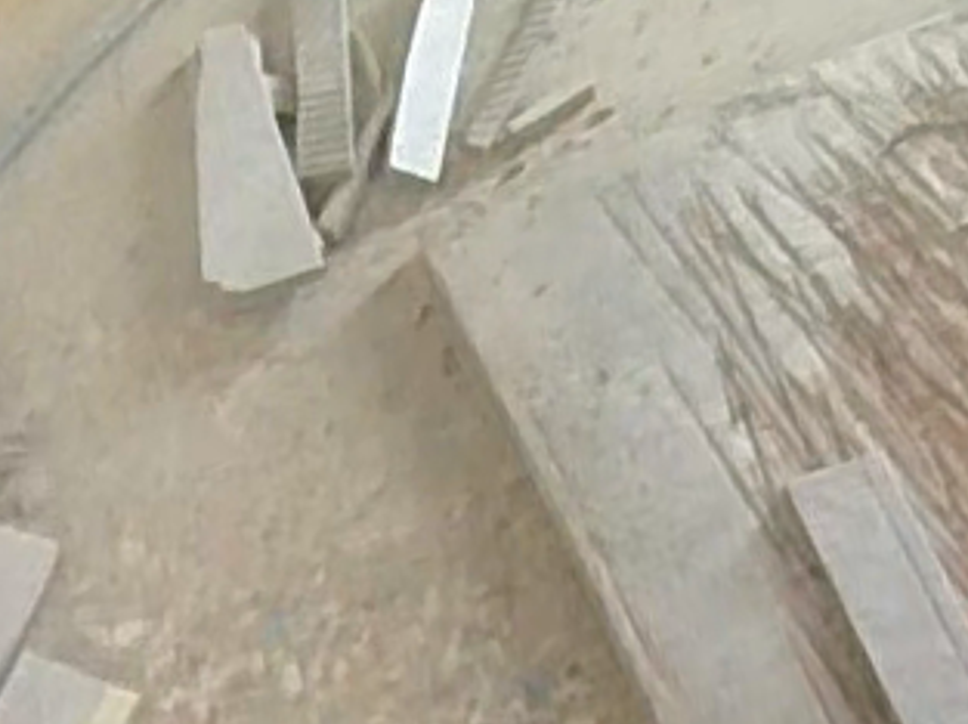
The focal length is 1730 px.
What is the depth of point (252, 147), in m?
0.786
